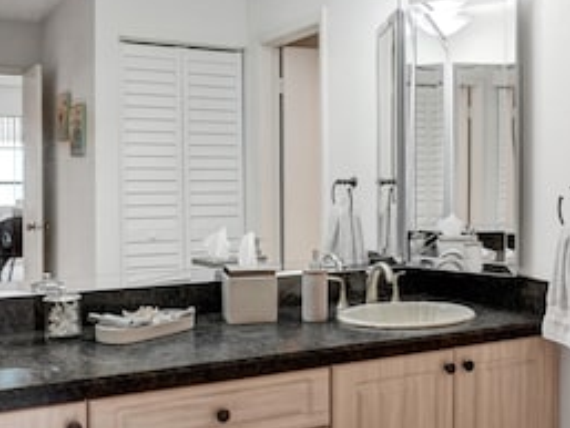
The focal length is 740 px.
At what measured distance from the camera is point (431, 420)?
207 cm

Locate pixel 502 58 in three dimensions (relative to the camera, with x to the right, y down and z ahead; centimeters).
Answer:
(72, -51, 240)

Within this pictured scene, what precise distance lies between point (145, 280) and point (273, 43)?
0.87 m

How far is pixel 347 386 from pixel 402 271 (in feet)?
2.73

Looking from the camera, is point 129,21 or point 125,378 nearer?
point 125,378

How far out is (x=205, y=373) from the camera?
5.84 ft

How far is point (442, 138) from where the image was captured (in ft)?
8.44

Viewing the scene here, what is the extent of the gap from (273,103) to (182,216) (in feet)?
1.56

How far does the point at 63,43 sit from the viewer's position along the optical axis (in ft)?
7.08

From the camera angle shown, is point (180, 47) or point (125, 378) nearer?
point (125, 378)

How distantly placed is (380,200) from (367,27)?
62cm

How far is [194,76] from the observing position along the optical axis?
91.9 inches

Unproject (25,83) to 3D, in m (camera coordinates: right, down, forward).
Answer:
(-0.71, -0.36, 2.10)

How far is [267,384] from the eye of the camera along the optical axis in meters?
1.86

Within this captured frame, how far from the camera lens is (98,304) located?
2222mm

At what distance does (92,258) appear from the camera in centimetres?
221

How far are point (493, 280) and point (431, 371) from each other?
0.59 m

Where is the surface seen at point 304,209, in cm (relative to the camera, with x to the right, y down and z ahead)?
(7, -2, 251)

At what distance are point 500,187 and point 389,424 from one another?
0.90m

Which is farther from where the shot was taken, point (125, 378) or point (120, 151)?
point (120, 151)

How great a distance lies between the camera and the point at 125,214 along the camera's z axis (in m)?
2.26
